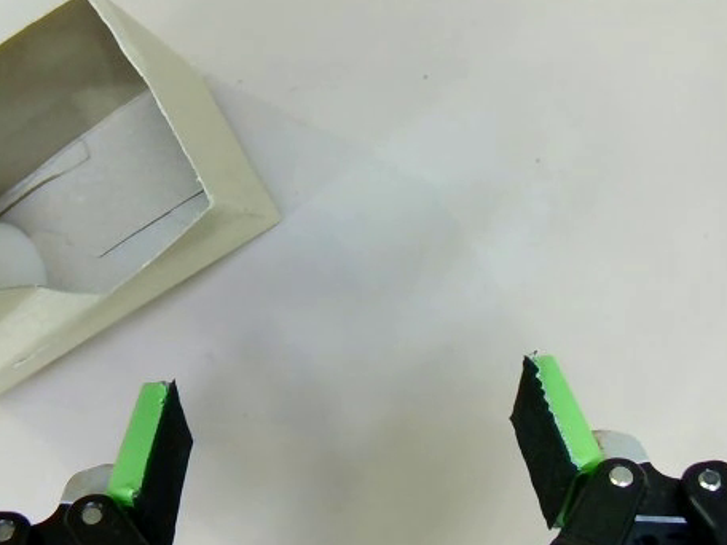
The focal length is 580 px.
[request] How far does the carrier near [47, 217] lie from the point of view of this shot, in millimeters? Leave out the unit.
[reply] 249
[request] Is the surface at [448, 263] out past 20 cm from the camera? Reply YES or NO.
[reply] YES.
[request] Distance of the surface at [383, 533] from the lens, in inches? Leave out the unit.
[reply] 9.5
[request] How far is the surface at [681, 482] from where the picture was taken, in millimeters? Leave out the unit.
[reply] 90
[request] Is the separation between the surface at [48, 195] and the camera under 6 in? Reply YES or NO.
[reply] NO.
